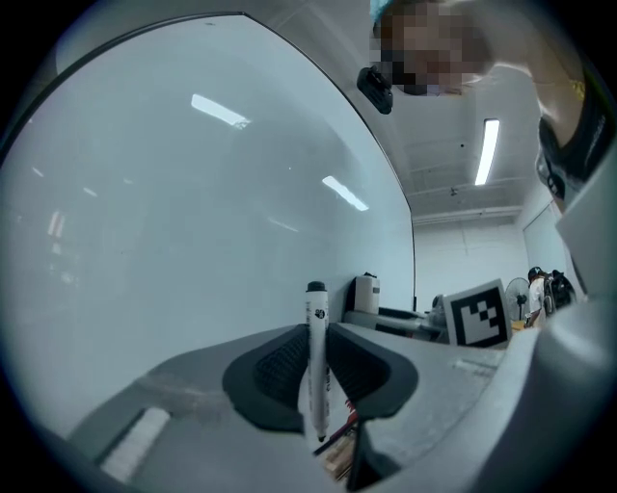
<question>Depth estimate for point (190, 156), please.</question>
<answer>approx. 8.2 cm</answer>
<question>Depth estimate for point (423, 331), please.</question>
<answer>approx. 11.9 cm</answer>
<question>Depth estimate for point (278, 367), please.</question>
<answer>approx. 6.4 cm</answer>
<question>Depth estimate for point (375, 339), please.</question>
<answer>approx. 7.0 cm</answer>
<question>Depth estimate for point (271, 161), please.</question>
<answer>approx. 13.7 cm</answer>
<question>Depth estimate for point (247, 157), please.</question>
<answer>approx. 11.8 cm</answer>
